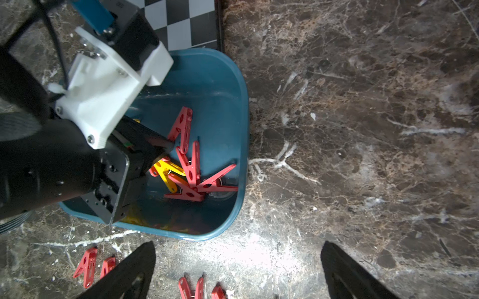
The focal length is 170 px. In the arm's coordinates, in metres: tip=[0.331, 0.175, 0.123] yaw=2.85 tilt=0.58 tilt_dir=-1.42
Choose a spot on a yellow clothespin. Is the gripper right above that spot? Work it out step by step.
Yellow clothespin: at (163, 166)
Where the gripper would land: (263, 203)
Error right in the image ≈ -0.128 m
Error up in the image ≈ 0.041 m
Image right, in the arm's axes = (cos(yaw), sin(yaw)) = (cos(2.85), sin(2.85)) = (-0.958, 0.287)
Image up, in the arm's axes = (-sin(yaw), cos(yaw)) = (-0.287, -0.958)
Move = error right × image right + error up × image up = -0.128 × (-0.958, 0.287) + 0.041 × (-0.287, -0.958) = (0.111, -0.076) m
Target = tip + move = (0.331, 0.175) + (0.111, -0.076) = (0.442, 0.099) m
Length of the move = √(0.111² + (-0.076)²) = 0.135 m
Lined up (within 0.02 m)? 0.135 ≥ 0.02, so no
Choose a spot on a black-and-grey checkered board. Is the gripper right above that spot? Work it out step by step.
Black-and-grey checkered board: at (182, 21)
Where the gripper would land: (263, 203)
Error right in the image ≈ -0.092 m
Error up in the image ≈ 0.204 m
Image right, in the arm's axes = (cos(yaw), sin(yaw)) = (cos(2.85), sin(2.85)) = (-0.958, 0.287)
Image up, in the arm's axes = (-sin(yaw), cos(yaw)) = (-0.287, -0.958)
Move = error right × image right + error up × image up = -0.092 × (-0.958, 0.287) + 0.204 × (-0.287, -0.958) = (0.030, -0.222) m
Target = tip + move = (0.331, 0.175) + (0.030, -0.222) = (0.361, -0.047) m
Length of the move = √(0.030² + (-0.222)²) = 0.224 m
Lined up (within 0.02 m)? 0.224 ≥ 0.02, so no
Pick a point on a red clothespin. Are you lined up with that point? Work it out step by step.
Red clothespin: at (182, 126)
Where the gripper would land: (263, 203)
Error right in the image ≈ -0.102 m
Error up in the image ≈ 0.090 m
Image right, in the arm's axes = (cos(yaw), sin(yaw)) = (cos(2.85), sin(2.85)) = (-0.958, 0.287)
Image up, in the arm's axes = (-sin(yaw), cos(yaw)) = (-0.287, -0.958)
Move = error right × image right + error up × image up = -0.102 × (-0.958, 0.287) + 0.090 × (-0.287, -0.958) = (0.072, -0.115) m
Target = tip + move = (0.331, 0.175) + (0.072, -0.115) = (0.403, 0.060) m
Length of the move = √(0.072² + (-0.115)²) = 0.136 m
Lined up (within 0.02 m)? 0.136 ≥ 0.02, so no
